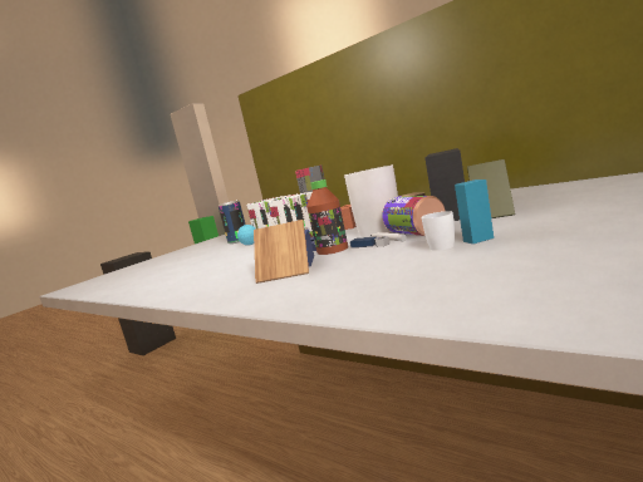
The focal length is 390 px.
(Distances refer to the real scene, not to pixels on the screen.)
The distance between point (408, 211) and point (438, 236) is 0.12 metres.
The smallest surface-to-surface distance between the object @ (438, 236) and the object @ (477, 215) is 0.01 metres.
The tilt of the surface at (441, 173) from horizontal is 90 deg.
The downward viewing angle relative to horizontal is 10 deg.
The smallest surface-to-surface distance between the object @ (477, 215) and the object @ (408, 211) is 0.09 metres.
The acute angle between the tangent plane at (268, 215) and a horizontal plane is 90 deg.
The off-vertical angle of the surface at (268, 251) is 41 deg.
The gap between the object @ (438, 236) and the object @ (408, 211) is 0.06 metres.
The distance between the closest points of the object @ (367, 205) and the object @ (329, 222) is 0.06 metres.
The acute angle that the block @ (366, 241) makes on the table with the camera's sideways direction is 31 deg.
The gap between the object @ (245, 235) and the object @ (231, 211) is 0.07 metres.
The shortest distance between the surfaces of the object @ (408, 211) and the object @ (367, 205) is 0.01 metres.
